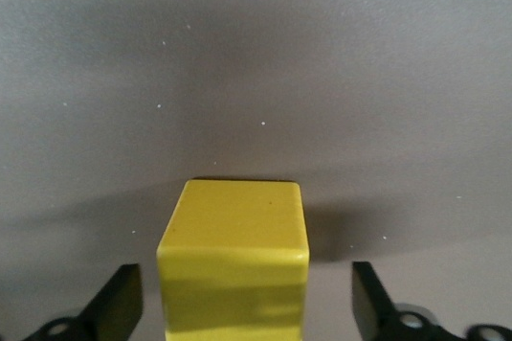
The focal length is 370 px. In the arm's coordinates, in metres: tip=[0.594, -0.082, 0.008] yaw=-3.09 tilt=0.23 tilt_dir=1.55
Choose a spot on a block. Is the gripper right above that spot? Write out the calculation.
Block: at (235, 279)
Going straight down, the gripper lands at: (246, 271)
Gap right in the image ≈ -0.001 m
Gap up in the image ≈ 0.020 m (measured in the arm's xy plane; from this camera angle, the point appears below the landing spot)
Image right, in the arm's axes = (cos(yaw), sin(yaw)) = (cos(-3.09), sin(-3.09)) = (-0.999, -0.052)
Image up, in the arm's axes = (-sin(yaw), cos(yaw)) = (0.052, -0.999)
Move = gap right · image right + gap up · image up = -0.001 · (-0.999, -0.052) + 0.020 · (0.052, -0.999) = (0.002, -0.020) m
Goal = tip + move = (0.594, -0.082) + (0.002, -0.020) = (0.596, -0.102) m
Length of the move = √(0.002² + (-0.020)²) = 0.02010 m
Lined up (within 0.02 m)? 0.02010 ≥ 0.02, so no
